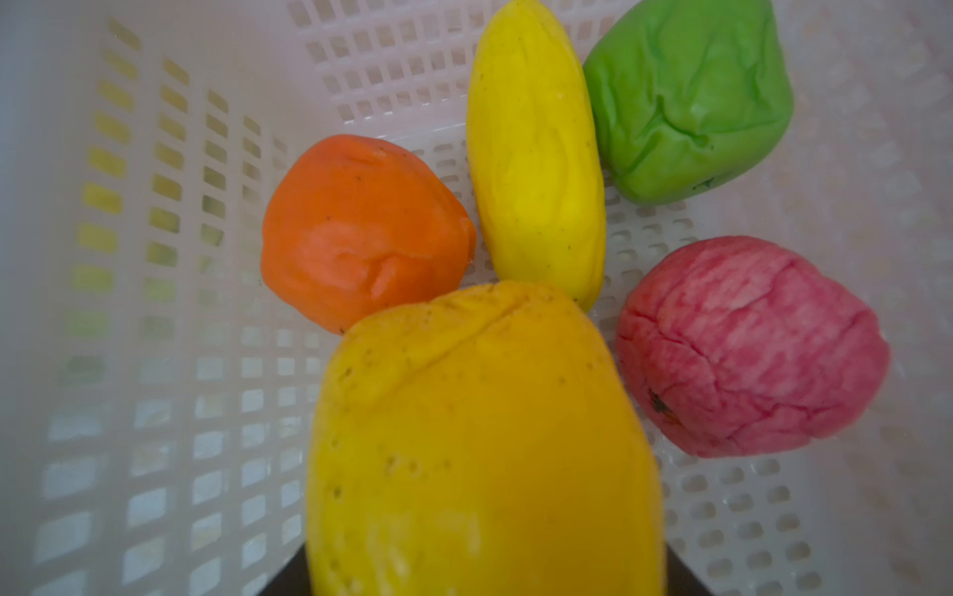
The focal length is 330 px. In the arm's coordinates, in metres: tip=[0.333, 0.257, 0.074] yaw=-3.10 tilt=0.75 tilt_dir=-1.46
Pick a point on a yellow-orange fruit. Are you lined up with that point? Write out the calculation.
Yellow-orange fruit: pixel (479, 438)
Where the gripper would land if lowered vertically: (477, 474)
Offset right in the image ≈ 0.004 m
Offset up in the image ≈ 0.014 m
Image right, in the arm's axes = (cos(yaw), sin(yaw)) = (cos(-3.10), sin(-3.10)) = (-0.999, -0.042)
Image up, in the arm's axes = (-sin(yaw), cos(yaw)) = (0.042, -0.999)
Move = offset right × image right + offset up × image up = 0.004 × (-0.999, -0.042) + 0.014 × (0.042, -0.999) = (-0.003, -0.014) m
New position = tip + move = (0.333, 0.257) + (-0.003, -0.014) = (0.330, 0.243) m
Distance to move = √((-0.003)² + (-0.014)²) = 0.014 m
Lined up (within 0.02 m)? 0.014 < 0.02, so yes
